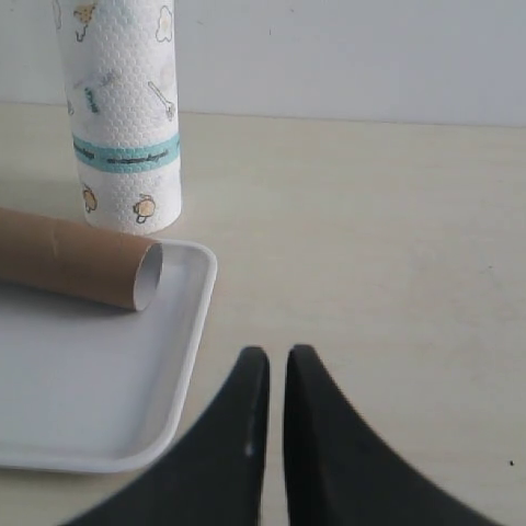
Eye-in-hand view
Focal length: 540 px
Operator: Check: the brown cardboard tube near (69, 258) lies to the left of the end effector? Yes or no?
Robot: yes
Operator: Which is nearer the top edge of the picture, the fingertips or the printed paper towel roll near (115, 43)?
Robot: the printed paper towel roll near (115, 43)
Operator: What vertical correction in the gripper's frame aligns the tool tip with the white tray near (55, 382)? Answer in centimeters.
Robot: 12.0 cm down
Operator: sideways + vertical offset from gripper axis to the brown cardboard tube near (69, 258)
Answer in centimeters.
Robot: 13.7 cm to the left, 6.3 cm down
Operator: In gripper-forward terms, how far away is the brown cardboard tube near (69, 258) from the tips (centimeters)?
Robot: 22.8 cm
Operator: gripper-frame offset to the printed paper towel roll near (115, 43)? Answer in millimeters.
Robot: 108 mm to the left, 68 mm up, 286 mm forward
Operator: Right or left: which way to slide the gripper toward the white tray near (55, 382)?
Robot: left
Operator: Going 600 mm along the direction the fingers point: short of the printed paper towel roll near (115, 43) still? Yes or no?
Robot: no
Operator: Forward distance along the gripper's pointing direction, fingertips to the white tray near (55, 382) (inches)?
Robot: 6.8 in
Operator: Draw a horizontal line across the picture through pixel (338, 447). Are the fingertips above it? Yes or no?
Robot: yes
